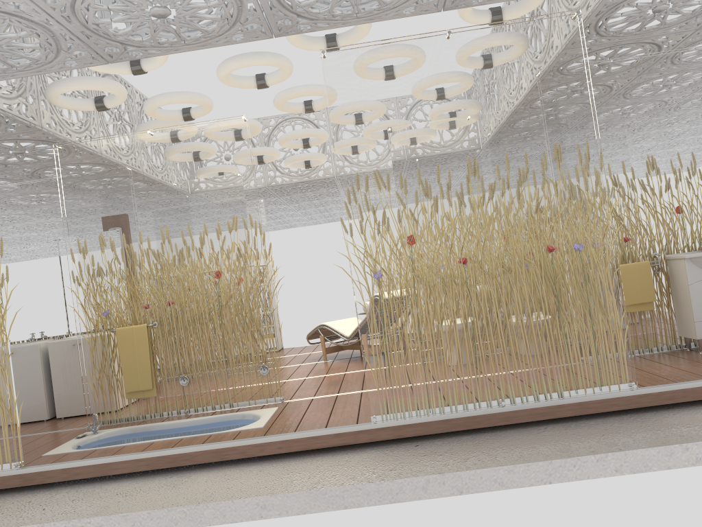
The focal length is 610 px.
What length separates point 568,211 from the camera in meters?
4.11

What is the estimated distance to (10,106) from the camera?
17.2 ft

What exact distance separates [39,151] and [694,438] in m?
6.40

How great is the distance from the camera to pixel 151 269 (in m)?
5.51

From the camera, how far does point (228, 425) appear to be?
16.4ft

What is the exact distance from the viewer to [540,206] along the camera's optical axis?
4123mm

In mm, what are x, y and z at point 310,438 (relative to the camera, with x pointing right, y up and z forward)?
(-276, -1199, 4178)

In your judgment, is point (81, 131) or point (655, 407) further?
point (81, 131)

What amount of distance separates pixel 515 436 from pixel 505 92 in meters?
2.30

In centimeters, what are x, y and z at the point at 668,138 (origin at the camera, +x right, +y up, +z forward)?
(278, 110, 532)

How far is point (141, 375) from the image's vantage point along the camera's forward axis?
540 cm

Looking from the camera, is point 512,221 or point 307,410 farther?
point 307,410

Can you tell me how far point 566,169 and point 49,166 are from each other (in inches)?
228

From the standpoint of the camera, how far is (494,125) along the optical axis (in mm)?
4150

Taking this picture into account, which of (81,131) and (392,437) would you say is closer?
(392,437)

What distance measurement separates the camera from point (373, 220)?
164 inches

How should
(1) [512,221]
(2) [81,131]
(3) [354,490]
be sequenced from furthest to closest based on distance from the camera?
(2) [81,131] > (1) [512,221] > (3) [354,490]

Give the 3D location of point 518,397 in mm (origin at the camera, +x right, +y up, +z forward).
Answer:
(1130, -904, 4100)

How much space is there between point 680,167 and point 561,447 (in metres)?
3.04

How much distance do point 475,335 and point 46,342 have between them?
4.63 m

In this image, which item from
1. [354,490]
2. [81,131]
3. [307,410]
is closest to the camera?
[354,490]

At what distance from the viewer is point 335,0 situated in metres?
3.92

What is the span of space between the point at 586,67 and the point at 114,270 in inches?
167
